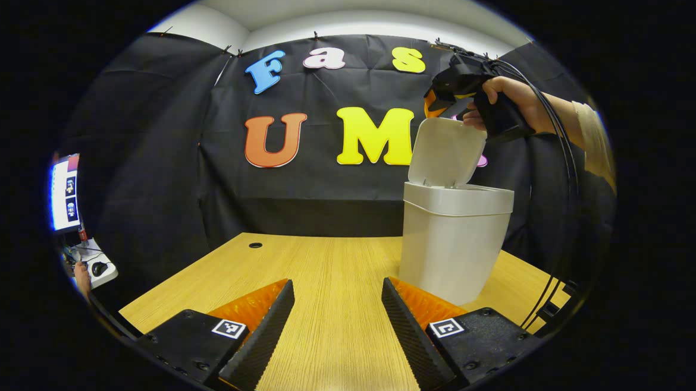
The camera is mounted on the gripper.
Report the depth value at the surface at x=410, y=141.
774 millimetres
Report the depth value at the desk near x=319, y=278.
425 millimetres
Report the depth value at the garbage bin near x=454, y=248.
249 millimetres
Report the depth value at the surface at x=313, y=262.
514 millimetres
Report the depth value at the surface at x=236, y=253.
519 millimetres
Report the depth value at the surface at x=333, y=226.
769 millimetres
